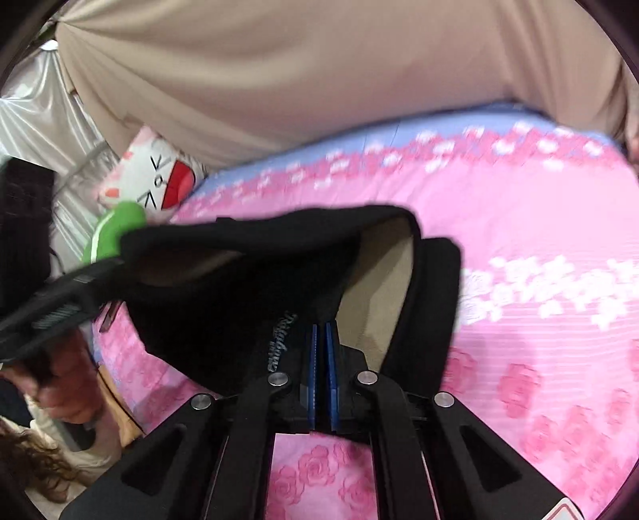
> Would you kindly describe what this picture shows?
A black gripper is at a black fabric item with a beige lining above a pink and blue bed cover, with a cushion and a green object nearby and part of a person's hand at the left.
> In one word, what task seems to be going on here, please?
Folding
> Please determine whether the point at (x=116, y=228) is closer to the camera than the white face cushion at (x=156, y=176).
yes
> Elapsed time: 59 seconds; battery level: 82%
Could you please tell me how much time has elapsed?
59 seconds
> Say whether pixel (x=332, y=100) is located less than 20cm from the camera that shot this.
no
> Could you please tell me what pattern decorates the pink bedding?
Flowers
